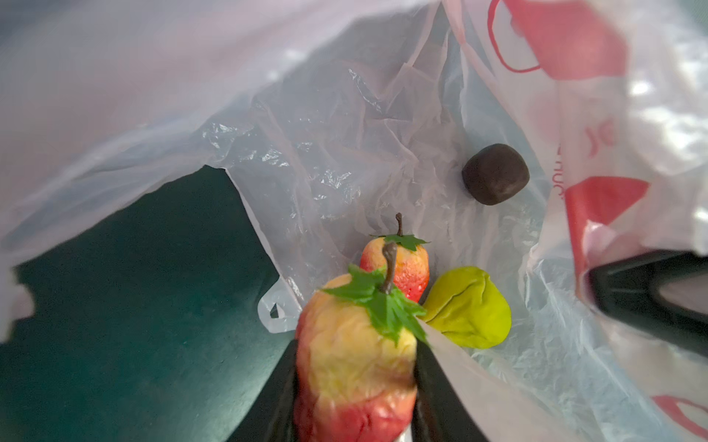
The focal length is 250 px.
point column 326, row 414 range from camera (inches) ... 2.6
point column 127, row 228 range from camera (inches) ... 5.9
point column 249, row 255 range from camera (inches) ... 7.1
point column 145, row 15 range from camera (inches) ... 6.7
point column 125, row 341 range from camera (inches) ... 5.6
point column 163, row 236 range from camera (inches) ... 6.2
